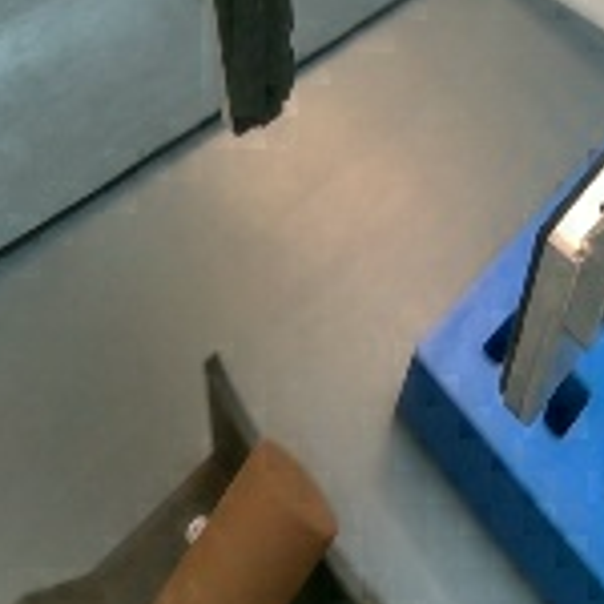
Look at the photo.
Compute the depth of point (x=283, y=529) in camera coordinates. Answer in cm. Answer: The depth is 21.9 cm.
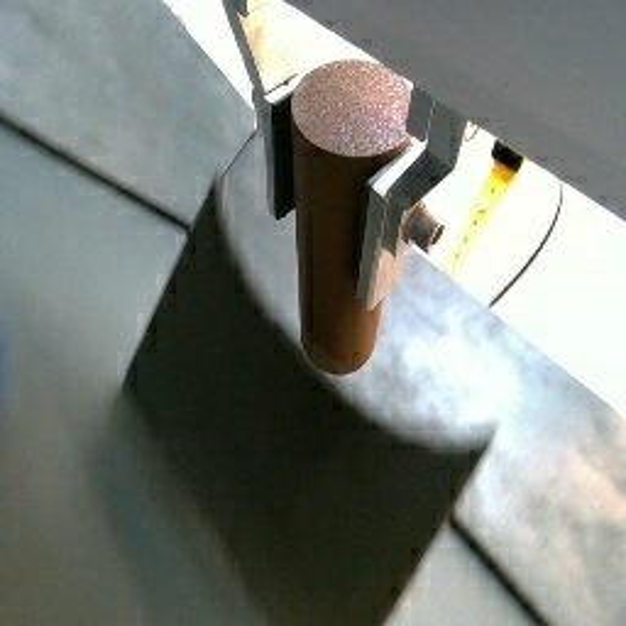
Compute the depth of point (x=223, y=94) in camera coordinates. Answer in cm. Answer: The depth is 55.3 cm.
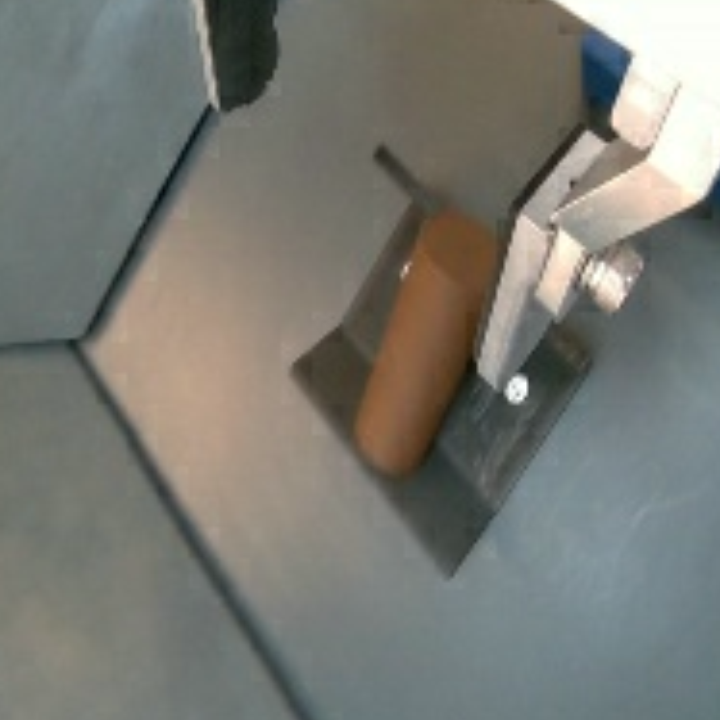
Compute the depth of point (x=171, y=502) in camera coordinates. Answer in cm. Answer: The depth is 41.0 cm.
